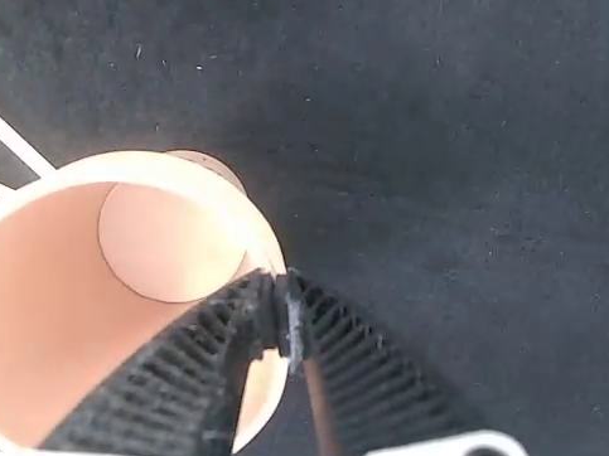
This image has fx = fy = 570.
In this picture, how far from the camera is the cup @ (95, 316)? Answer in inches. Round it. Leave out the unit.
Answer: 7
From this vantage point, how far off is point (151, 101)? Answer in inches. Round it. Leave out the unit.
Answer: 9
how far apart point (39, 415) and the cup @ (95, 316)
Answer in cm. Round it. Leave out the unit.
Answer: 4
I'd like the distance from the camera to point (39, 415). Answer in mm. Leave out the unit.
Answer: 154
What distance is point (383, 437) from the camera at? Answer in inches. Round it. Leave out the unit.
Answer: 3
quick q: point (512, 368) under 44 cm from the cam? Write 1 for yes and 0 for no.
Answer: 1
